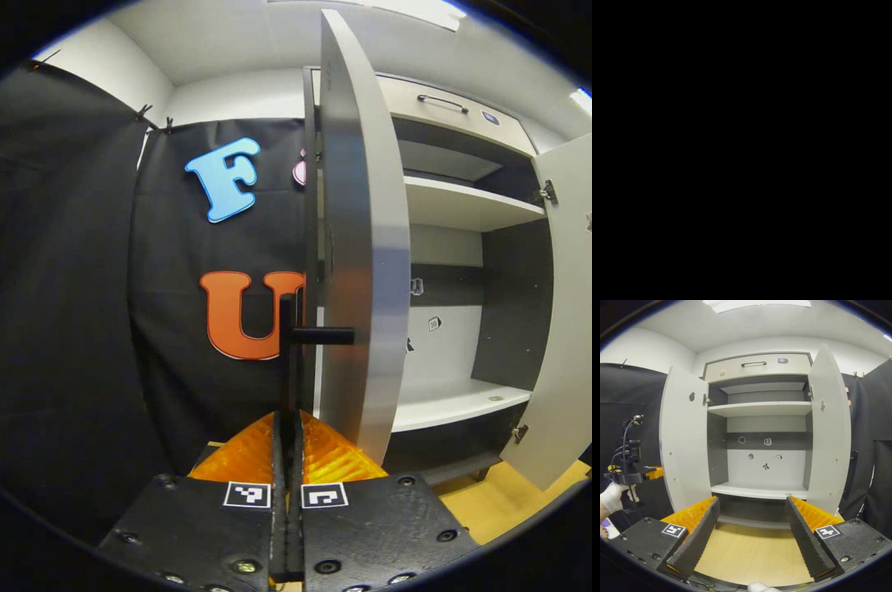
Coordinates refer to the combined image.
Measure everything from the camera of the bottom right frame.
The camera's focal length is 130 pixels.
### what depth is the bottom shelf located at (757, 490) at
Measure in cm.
67.0 cm

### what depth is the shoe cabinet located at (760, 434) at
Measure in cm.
85.8 cm

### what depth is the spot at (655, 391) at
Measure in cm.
84.9 cm

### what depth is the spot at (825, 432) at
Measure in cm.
34.3 cm

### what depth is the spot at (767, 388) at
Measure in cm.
70.6 cm

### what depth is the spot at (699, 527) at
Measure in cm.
8.2 cm

